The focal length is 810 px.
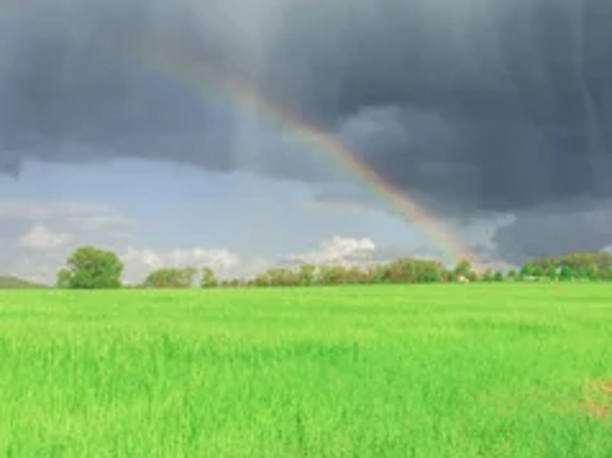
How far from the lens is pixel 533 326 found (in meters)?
27.5

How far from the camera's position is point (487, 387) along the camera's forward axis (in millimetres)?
14753

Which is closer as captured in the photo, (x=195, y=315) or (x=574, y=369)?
(x=574, y=369)

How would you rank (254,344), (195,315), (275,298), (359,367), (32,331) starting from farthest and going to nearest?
1. (275,298)
2. (195,315)
3. (32,331)
4. (254,344)
5. (359,367)

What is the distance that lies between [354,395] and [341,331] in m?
12.5

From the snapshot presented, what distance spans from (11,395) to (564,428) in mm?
8440

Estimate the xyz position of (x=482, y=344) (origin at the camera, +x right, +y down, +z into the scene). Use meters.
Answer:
(4.83, 3.15, 21.72)

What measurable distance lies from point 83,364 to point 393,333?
10.1m

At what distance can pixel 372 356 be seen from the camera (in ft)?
61.5

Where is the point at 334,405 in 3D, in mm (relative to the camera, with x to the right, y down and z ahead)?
(476, 2615, 12261)

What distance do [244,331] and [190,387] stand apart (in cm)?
1124

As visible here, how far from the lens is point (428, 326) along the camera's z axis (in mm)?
28267

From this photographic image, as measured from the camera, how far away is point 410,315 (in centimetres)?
3452

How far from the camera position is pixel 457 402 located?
1292 centimetres

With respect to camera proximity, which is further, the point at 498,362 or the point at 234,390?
the point at 498,362

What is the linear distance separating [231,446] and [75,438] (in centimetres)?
187

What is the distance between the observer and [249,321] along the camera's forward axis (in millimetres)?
32168

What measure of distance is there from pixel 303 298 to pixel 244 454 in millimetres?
45726

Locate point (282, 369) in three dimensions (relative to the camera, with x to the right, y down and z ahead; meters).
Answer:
(-0.36, 2.75, 16.29)

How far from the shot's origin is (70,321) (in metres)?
31.4

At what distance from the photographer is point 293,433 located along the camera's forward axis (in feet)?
34.9

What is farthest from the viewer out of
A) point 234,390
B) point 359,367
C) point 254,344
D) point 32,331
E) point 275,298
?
point 275,298
